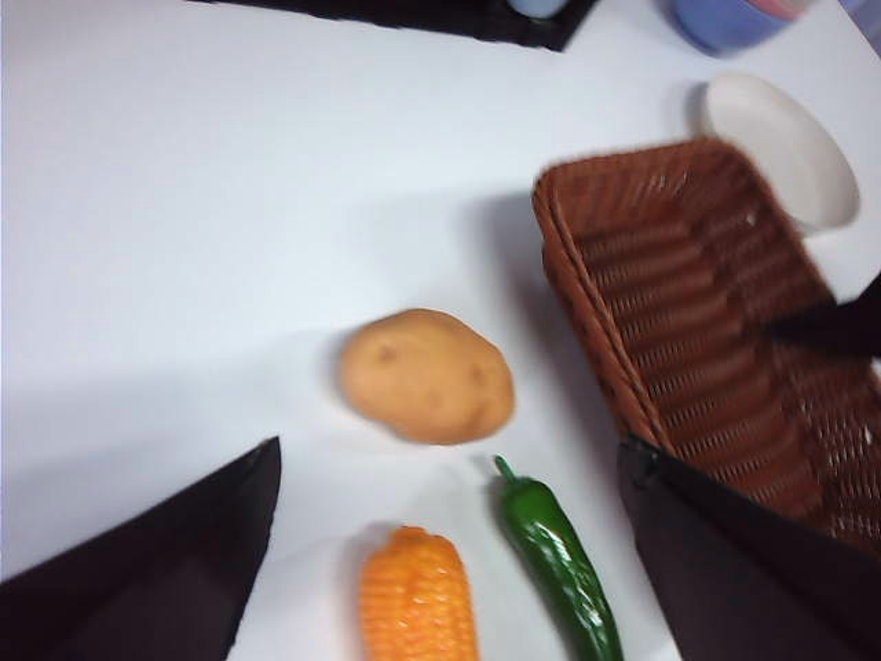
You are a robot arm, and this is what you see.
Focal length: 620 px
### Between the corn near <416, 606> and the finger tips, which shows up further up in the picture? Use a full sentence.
In the picture, the finger tips appear further up.

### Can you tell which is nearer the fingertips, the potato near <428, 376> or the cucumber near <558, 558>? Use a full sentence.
Between the cucumber near <558, 558> and the potato near <428, 376>, the end-of-arm tool is nearest to the potato.

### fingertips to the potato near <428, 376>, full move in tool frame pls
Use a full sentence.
Go 0.4 inches to the left, 2.0 inches down and 6.1 inches forward.

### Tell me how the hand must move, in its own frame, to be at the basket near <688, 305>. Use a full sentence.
You'd move 6.5 inches to the right, 2.5 inches down and 11.9 inches forward.

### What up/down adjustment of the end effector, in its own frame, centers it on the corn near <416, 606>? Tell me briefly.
You'd move 4.7 inches down.

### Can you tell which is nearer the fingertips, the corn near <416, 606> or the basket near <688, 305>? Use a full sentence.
Between the basket near <688, 305> and the corn near <416, 606>, the end-of-arm tool is nearest to the corn.

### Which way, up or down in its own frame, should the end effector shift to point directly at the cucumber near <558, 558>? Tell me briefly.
It's down.

